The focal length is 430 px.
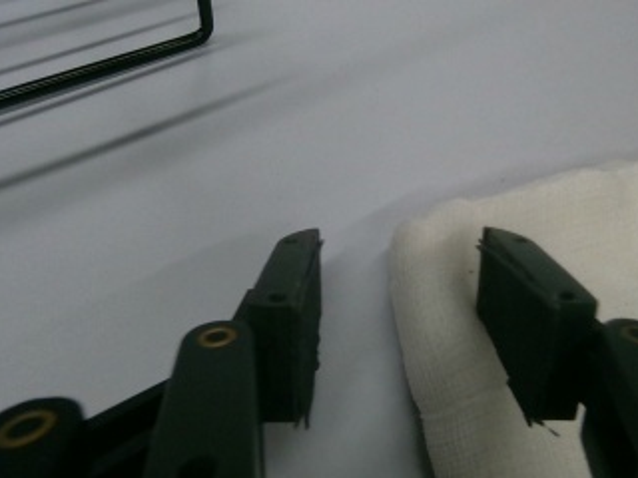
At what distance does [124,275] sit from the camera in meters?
0.115

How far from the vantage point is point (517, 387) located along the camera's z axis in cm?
7.3

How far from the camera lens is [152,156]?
131 millimetres

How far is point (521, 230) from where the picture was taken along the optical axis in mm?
101

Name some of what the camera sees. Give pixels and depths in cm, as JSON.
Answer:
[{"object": "folded white cloth", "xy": [609, 230], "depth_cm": 11.6}]

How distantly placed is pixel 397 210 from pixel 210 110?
0.067 meters

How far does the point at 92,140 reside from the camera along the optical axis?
0.131m

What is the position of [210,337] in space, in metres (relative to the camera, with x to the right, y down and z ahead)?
(-0.017, 0.015, 0.069)

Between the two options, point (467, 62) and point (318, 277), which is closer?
point (318, 277)

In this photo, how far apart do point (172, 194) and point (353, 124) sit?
61mm

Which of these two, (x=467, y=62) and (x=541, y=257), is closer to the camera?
(x=541, y=257)

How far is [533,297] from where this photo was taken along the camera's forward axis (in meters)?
0.068

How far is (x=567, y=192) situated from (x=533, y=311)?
0.065 m

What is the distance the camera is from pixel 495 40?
16.6 cm

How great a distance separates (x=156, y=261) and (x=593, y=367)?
10.2 cm

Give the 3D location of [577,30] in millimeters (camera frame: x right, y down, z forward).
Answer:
(110, -89, 174)

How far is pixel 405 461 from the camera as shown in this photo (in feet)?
0.334

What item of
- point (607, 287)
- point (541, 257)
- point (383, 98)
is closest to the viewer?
point (541, 257)
